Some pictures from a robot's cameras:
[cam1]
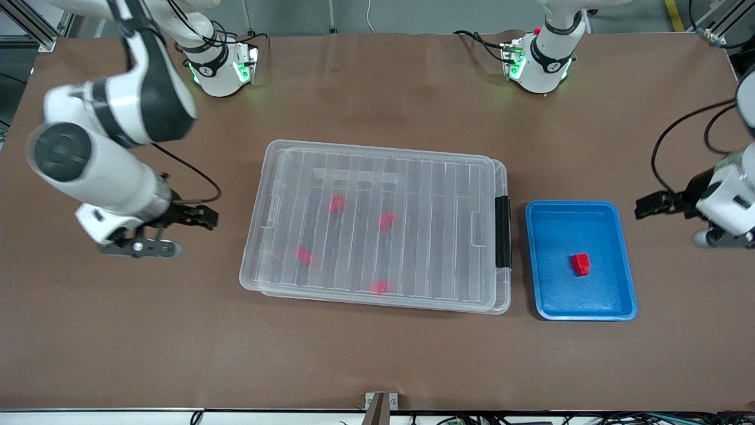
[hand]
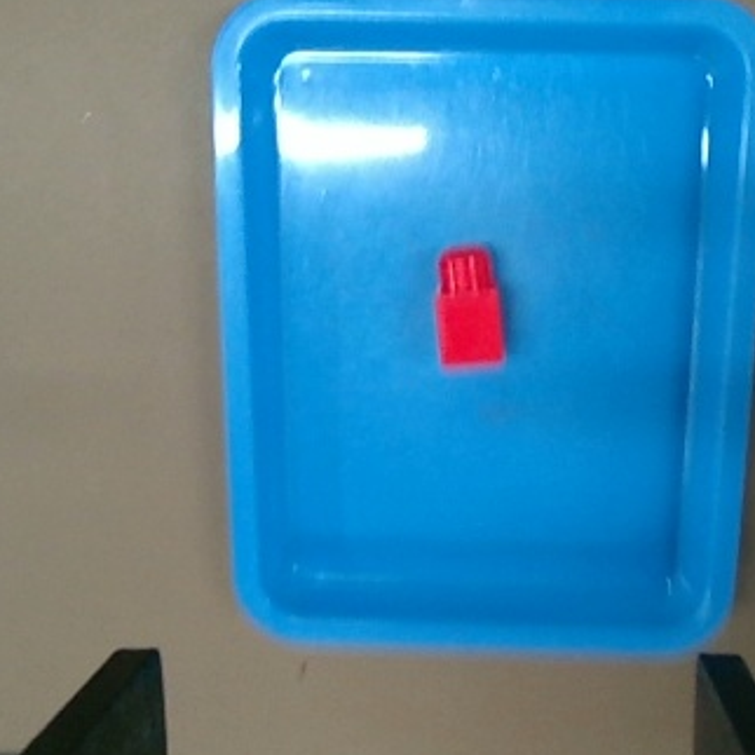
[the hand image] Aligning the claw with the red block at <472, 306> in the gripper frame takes 0.3 cm right and 6.6 cm up.
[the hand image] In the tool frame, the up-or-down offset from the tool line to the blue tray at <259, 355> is 4.0 cm up.
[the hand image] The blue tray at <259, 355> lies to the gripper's left.
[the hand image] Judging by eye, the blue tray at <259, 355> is 46.6 cm from the camera.
